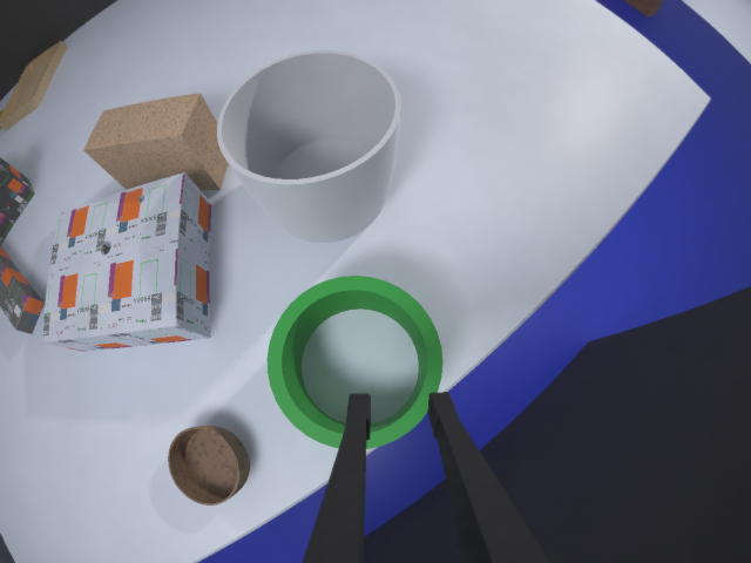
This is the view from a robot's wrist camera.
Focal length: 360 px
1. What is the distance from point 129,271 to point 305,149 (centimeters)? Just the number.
16.2
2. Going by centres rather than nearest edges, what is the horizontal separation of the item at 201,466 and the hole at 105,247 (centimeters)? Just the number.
16.1
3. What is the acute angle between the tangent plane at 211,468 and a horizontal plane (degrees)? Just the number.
0
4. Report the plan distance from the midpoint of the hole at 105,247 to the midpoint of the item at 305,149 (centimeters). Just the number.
16.5
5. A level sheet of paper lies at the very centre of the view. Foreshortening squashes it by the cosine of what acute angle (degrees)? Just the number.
17
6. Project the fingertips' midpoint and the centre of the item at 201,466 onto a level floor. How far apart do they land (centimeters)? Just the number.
13.1
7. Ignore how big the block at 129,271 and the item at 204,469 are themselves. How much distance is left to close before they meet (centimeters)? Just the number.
6.1
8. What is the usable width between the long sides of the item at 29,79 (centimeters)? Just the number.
9.3
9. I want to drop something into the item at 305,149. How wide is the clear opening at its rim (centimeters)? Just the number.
9.9
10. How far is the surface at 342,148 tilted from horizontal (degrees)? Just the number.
0
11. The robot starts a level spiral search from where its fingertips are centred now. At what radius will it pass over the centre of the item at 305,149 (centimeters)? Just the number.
16.0
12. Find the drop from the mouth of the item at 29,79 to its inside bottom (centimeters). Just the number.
1.4
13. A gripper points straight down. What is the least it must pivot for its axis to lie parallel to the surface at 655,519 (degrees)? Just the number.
0
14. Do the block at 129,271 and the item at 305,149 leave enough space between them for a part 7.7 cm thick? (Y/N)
N
